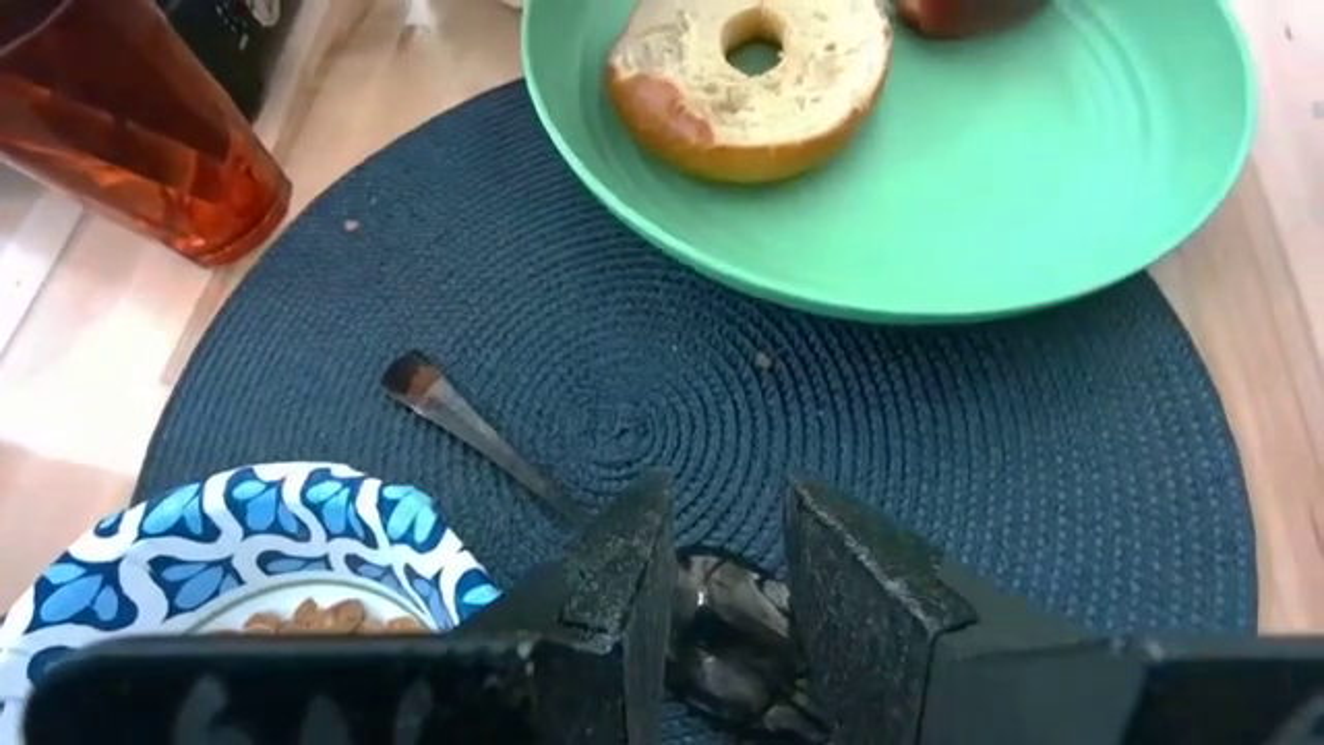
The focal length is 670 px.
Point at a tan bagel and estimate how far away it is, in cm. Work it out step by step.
Location: (741, 127)
Edge pixels: (609, 91), (878, 91)
Apparent span = 878 - 609 = 269 px
Physical span ≈ 9.7 cm
Depth = focal length · physical span / apparent span = 670 · 9.7 / 269 = 24.2 cm
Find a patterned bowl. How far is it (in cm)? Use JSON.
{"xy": [278, 534], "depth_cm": 21.1}
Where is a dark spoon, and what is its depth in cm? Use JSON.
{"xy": [733, 652], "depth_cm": 18.7}
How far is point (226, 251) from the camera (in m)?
0.303
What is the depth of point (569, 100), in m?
0.242
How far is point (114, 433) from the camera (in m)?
0.279
